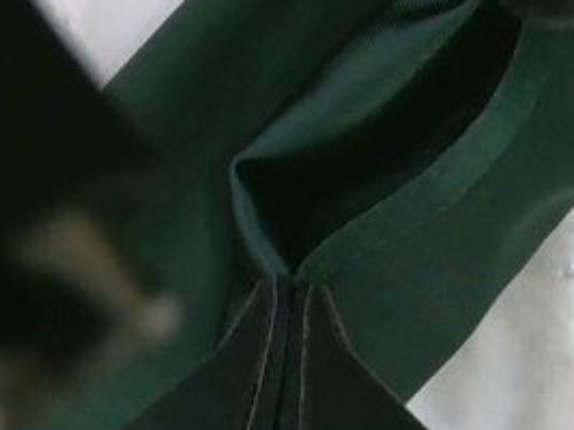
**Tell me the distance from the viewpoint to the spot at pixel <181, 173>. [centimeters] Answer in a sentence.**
The spot at pixel <181, 173> appears at a camera distance of 17.0 centimeters.

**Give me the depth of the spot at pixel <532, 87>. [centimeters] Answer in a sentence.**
The spot at pixel <532, 87> is at a depth of 15.4 centimeters.

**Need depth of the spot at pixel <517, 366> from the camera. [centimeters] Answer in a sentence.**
The spot at pixel <517, 366> lies at roughly 18.5 centimeters from the camera.

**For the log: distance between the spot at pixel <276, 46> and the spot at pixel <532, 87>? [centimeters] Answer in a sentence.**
The spot at pixel <276, 46> and the spot at pixel <532, 87> sit about 5.0 centimeters from each other.

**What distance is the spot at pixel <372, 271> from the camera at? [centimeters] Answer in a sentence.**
From the lens, the spot at pixel <372, 271> is about 16.0 centimeters away.

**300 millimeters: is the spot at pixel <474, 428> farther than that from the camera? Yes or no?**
No.

